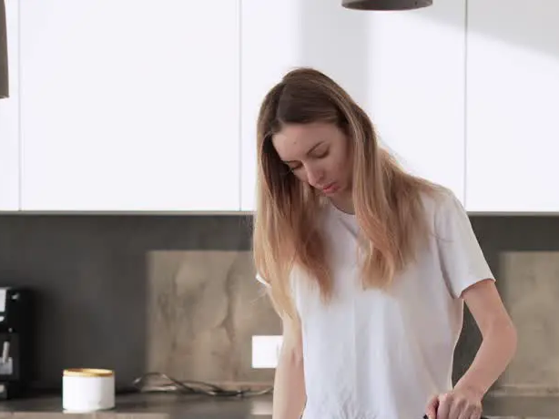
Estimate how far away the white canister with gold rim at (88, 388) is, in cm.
341.0
